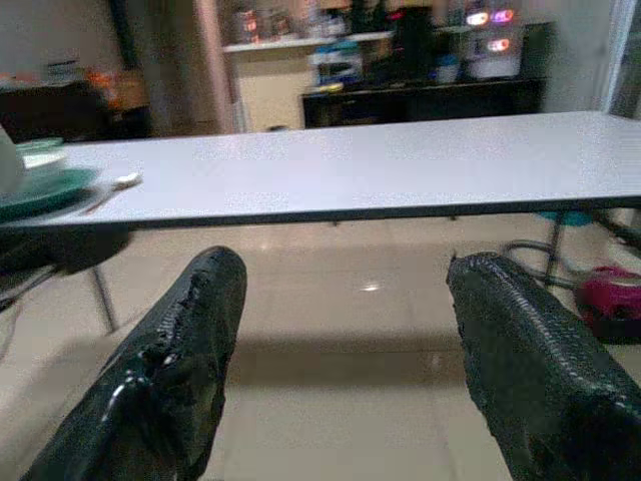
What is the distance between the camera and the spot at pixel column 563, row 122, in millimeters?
925 mm
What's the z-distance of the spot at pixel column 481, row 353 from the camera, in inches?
3.2 in
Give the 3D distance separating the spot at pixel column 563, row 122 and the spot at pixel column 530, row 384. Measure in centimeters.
104.6 cm
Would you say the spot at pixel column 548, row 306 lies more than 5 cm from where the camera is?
yes
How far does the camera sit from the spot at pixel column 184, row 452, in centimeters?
6.5 cm
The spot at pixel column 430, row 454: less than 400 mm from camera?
no
